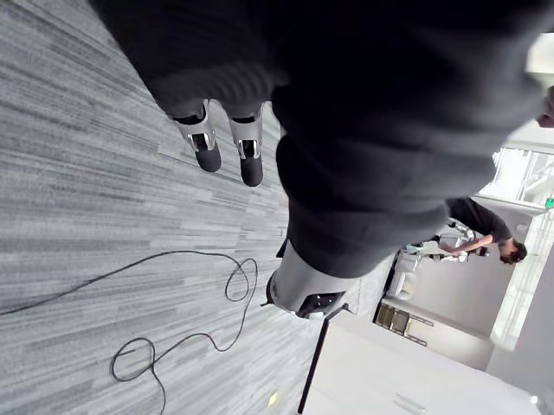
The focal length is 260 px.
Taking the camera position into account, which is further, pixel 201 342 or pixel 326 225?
pixel 201 342

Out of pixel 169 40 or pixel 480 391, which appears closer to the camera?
pixel 169 40

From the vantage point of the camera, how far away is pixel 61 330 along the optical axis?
0.66 m

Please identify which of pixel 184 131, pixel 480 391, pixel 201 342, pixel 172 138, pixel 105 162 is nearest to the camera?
pixel 184 131

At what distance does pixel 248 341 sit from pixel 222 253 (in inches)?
27.88

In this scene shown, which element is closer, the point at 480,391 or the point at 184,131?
the point at 184,131

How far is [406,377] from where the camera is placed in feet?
7.95

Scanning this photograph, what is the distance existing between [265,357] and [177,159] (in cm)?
153.9

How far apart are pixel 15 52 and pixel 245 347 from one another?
5.017ft

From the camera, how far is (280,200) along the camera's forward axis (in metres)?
1.40

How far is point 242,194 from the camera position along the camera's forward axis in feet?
3.66

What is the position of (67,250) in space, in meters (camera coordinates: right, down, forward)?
(-0.522, 0.077, 0.620)

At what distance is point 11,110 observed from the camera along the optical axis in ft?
1.55

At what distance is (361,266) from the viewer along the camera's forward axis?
8.7 cm

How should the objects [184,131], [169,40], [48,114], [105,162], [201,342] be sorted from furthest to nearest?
1. [201,342]
2. [105,162]
3. [48,114]
4. [184,131]
5. [169,40]

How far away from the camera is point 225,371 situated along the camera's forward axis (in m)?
1.40

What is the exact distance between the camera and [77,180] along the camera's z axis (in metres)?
0.60

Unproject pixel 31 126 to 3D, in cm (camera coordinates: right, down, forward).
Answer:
(-50.1, -18.0, 50.3)

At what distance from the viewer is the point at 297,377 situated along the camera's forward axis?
2.65 m

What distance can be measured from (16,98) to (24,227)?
0.26 metres

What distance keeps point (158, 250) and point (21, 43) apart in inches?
22.72

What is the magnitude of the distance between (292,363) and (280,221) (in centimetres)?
159.4

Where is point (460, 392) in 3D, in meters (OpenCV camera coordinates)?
(1.490, 1.499, 2.228)
